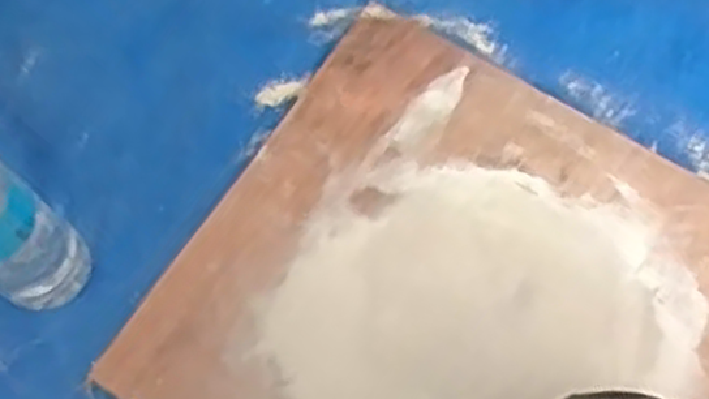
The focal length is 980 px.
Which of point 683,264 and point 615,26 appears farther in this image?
point 615,26

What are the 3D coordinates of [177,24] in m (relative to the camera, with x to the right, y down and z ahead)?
(-0.167, -0.166, 0.948)

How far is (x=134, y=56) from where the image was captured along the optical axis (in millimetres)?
936

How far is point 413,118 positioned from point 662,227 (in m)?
0.238

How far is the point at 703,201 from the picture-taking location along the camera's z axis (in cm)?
82.7

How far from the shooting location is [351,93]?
35.21 inches

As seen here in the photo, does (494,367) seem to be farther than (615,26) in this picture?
No

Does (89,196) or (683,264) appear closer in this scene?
(683,264)

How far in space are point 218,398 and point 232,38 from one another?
1.113 feet

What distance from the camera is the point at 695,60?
2.878 feet

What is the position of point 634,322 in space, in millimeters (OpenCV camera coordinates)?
(232, 102, 799)

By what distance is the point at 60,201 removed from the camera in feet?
2.937

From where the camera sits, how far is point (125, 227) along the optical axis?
0.886 metres

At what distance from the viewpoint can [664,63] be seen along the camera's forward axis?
88.2 cm

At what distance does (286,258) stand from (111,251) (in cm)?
16.0

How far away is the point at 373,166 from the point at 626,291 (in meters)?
0.244

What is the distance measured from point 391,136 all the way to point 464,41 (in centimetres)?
12.4

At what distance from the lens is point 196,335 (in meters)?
0.836

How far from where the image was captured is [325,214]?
33.74 inches

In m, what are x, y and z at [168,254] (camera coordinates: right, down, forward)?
(-0.164, 0.049, 0.880)

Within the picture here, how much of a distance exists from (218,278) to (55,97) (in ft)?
0.777
